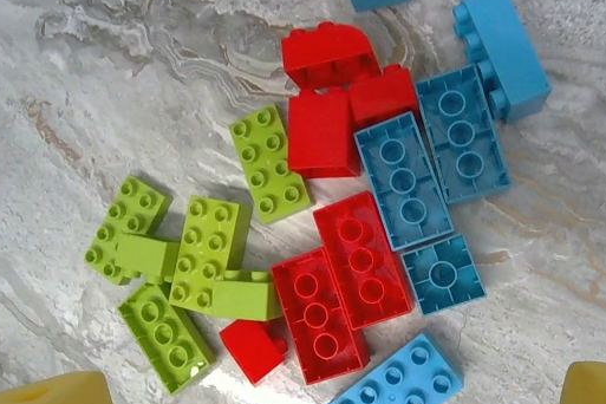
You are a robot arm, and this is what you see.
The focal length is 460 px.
Prompt: In the horizontal range covered by the blue brick @ 406,193 and the lime green brick @ 215,230, is the blue brick @ 406,193 at the left or right end?
Response: right

Prompt: Which side of the lime green brick @ 215,230 is the blue brick @ 406,193 not on, left or right?
Response: left

